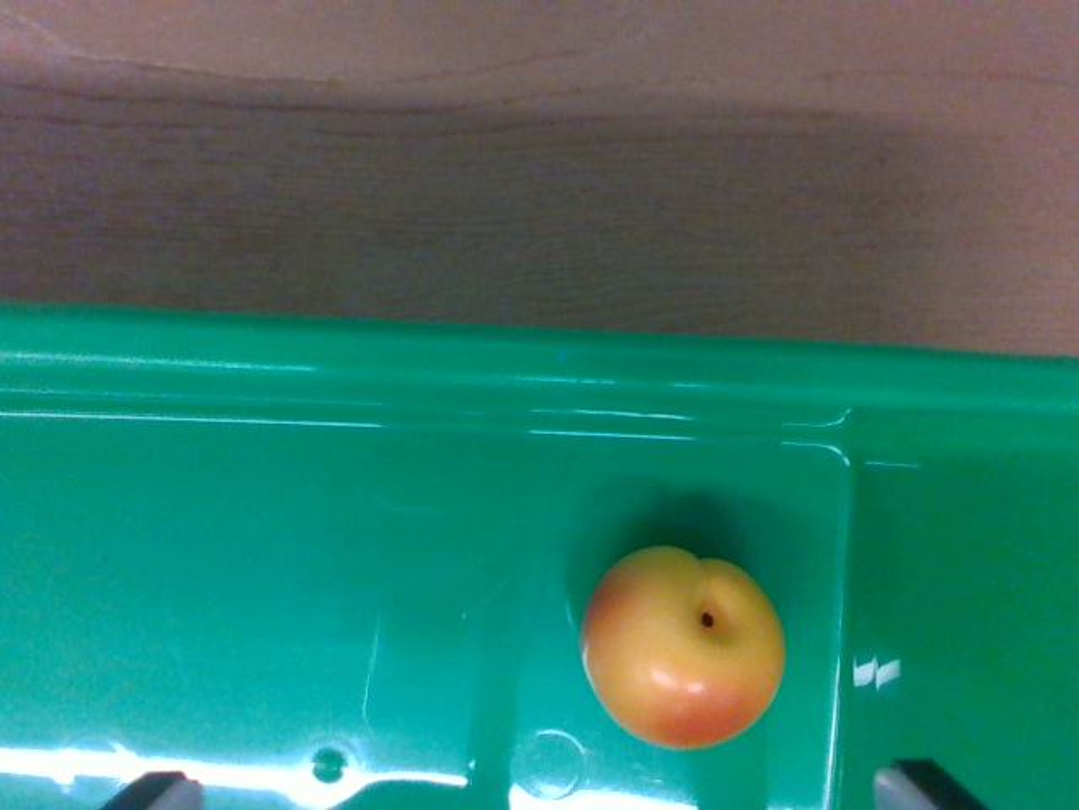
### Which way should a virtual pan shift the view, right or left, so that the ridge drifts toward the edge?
Left

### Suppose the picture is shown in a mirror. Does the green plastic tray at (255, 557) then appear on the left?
No

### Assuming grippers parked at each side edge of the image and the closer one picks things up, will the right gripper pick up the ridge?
Yes

